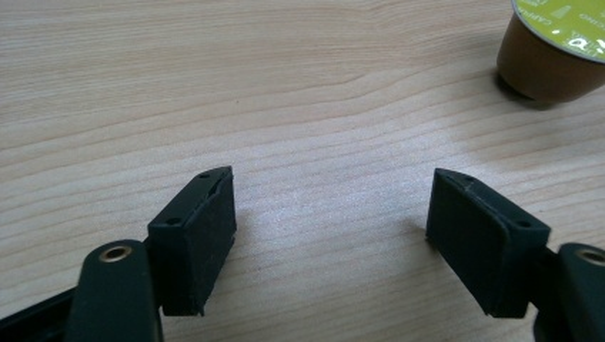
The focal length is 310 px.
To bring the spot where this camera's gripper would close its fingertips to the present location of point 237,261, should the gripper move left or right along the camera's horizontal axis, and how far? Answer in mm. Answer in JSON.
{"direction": "left", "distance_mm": 31}

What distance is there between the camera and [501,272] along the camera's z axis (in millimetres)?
61

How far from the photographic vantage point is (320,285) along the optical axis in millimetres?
99

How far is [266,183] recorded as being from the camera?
0.382 feet

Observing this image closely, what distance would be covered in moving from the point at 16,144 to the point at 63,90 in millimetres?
30

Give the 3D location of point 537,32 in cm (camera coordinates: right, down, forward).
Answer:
(8.1, -4.8, 10.6)

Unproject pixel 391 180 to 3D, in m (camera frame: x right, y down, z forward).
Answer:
(0.034, 0.003, 0.118)

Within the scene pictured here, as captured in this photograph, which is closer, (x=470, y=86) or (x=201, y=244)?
(x=201, y=244)

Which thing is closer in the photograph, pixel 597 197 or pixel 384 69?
pixel 597 197

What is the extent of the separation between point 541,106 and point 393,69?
67mm

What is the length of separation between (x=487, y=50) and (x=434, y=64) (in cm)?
3.1

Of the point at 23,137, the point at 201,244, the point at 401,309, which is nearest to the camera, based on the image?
the point at 201,244

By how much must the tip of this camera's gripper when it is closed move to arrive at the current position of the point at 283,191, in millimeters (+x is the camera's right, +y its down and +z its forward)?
(-17, 0, 1)

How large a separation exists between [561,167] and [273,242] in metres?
0.117

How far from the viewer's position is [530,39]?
111mm

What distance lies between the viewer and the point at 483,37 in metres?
0.160

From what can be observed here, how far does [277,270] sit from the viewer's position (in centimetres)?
10.1

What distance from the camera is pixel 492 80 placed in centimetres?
14.5

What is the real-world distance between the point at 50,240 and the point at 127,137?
0.148ft

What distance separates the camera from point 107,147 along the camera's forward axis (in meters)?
0.123

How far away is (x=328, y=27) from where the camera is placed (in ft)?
0.528

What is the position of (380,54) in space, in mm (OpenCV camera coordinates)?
(38, -57, 152)

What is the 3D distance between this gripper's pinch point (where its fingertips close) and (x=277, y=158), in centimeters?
2.4

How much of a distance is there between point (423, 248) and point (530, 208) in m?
0.045

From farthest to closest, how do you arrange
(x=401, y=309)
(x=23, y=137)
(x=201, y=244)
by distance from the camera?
1. (x=23, y=137)
2. (x=401, y=309)
3. (x=201, y=244)

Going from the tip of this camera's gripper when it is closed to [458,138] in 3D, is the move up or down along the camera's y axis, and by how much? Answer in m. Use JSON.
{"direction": "up", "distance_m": 0.021}

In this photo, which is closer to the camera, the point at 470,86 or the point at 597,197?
the point at 597,197
